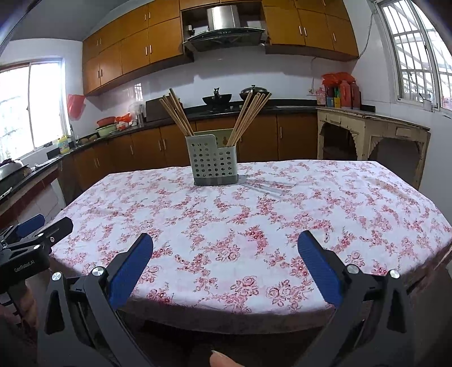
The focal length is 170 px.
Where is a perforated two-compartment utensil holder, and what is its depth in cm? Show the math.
Position in the image: (212, 161)
Edge pixels: (190, 160), (236, 155)
Size in the image = √((236 − 190)² + (160 − 155)²) = 46 px
Physical size ≈ 12.7 cm
Distance from the camera = focal length × physical size / size in the image = 170 × 12.7 / 46 = 46.9 cm
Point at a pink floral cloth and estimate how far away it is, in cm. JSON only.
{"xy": [225, 268], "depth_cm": 23.5}
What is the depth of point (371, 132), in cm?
68.4
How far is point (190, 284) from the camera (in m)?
0.211
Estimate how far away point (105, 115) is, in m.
2.120
